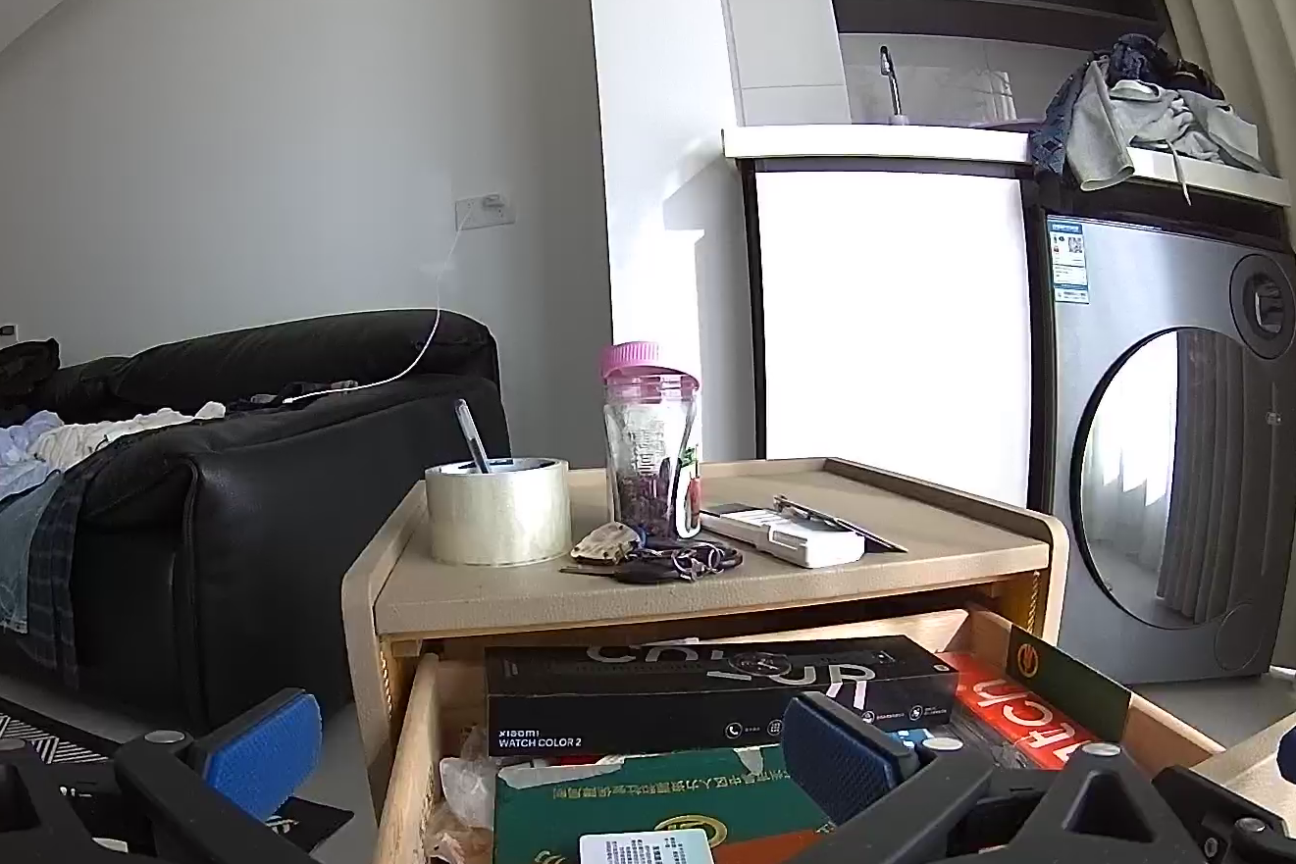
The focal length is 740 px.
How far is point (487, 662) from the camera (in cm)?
39.5
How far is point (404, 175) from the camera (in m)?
1.91
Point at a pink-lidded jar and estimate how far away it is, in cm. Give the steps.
Location: (650, 399)
Endpoints: (607, 440), (699, 439)
Size in pixels = sqrt((699 - 607)^2 + (440 - 439)^2) = 92 px
Real size: about 5.7 cm
Distance from the camera = focal length * real size / size in pixels = 740 * 5.7 / 92 = 45.8 cm
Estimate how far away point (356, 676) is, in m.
0.38
